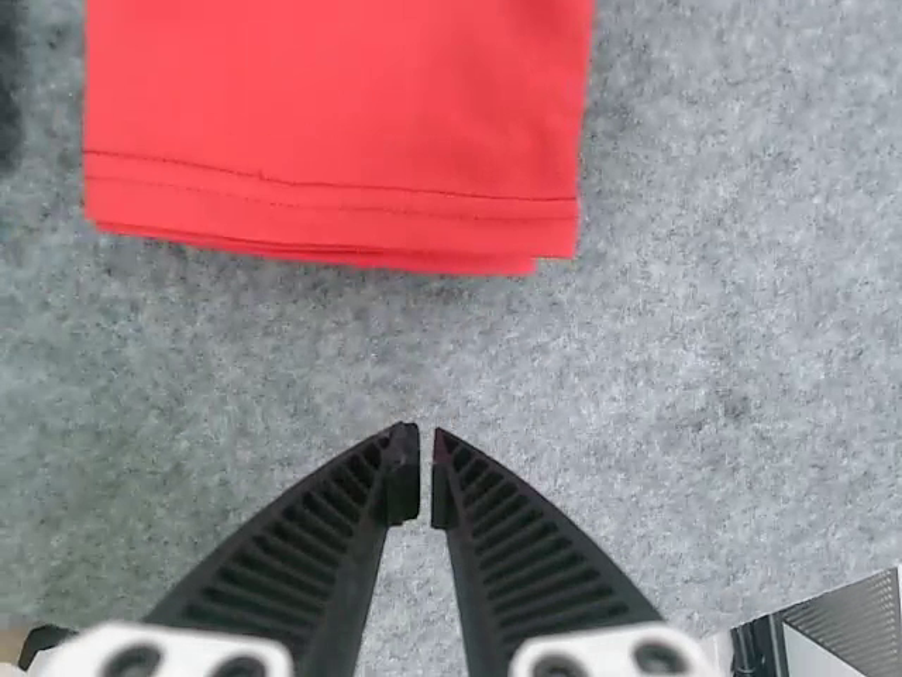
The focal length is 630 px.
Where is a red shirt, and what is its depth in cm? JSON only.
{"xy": [338, 127], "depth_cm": 18.0}
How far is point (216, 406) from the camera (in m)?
0.209
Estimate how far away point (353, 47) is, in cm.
17.9
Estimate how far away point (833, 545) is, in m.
0.296
